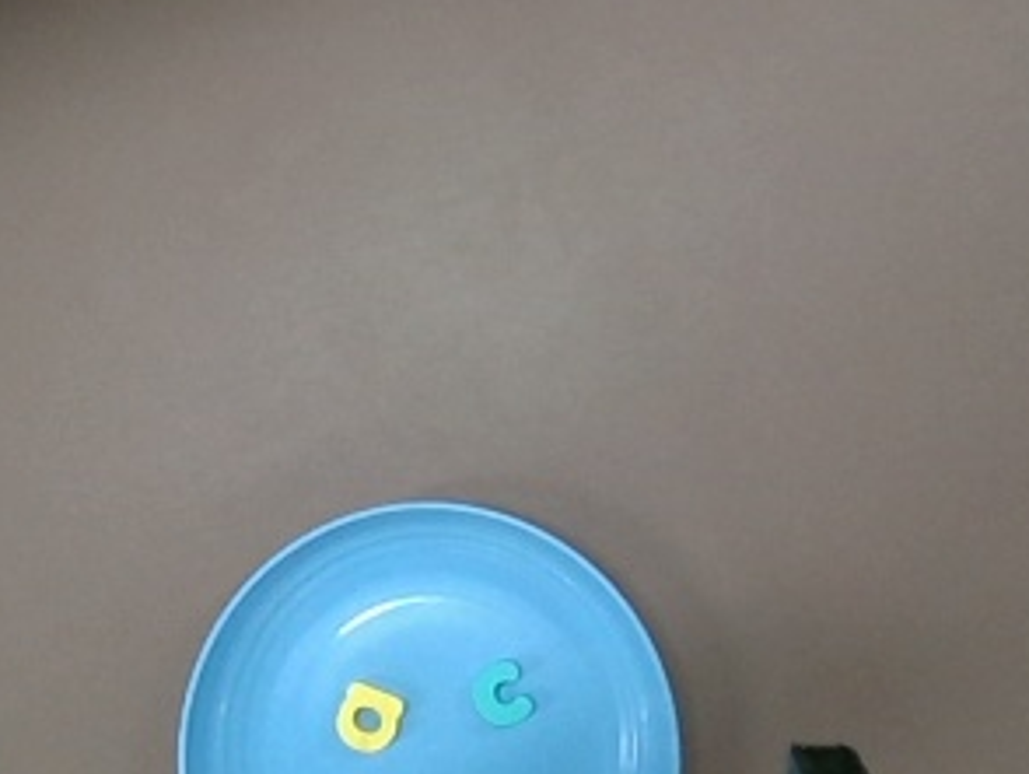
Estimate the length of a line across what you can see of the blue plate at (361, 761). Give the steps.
True size ≈ 19.8 cm
Opposite edges: (180, 761), (680, 761)
Apparent size = 680 − 180 = 500 px
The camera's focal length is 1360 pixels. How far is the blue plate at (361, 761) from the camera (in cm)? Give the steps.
Distance from the camera = focal length × true size / apparent size = 1360 × 19.8 / 500 = 53.9 cm
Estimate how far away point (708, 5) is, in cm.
59.3
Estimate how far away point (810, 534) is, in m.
0.559
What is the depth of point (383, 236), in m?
0.586
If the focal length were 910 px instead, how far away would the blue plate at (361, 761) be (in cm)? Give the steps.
Distance from the camera = focal length × true size / apparent size = 910 × 19.8 / 500 = 36.0 cm
